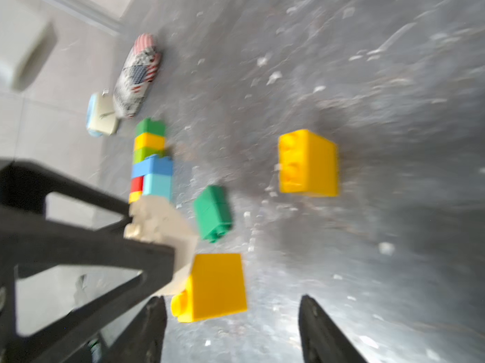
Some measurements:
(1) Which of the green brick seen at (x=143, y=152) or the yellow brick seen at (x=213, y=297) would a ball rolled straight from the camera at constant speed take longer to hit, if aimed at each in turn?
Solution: The green brick
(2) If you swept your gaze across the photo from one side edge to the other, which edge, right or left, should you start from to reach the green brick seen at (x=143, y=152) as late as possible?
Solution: Right
